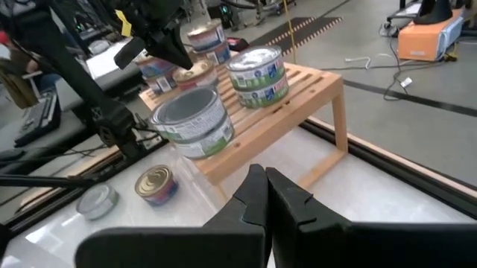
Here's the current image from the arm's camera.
[request] For my lab report, what is the width of the green-labelled tin located at (x=256, y=67)?
Options: 61.2 centimetres | 30.9 centimetres | 7.8 centimetres | 15.6 centimetres
[reply] 7.8 centimetres
[request] For my lab report, what is the width of the can located at (x=156, y=186)?
Options: 4.3 centimetres | 2.4 centimetres | 7.6 centimetres
[reply] 7.6 centimetres
[request] For the green-labelled tin located at (x=256, y=67) and the can located at (x=156, y=186), which is farther from the camera?
Options: the can | the green-labelled tin
[reply] the can
